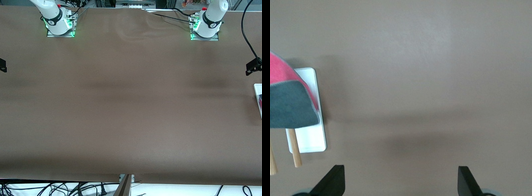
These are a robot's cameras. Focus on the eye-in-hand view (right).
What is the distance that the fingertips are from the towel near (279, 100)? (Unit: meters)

Measured at the fingertips, my distance to the towel near (279, 100) is 0.391 meters.

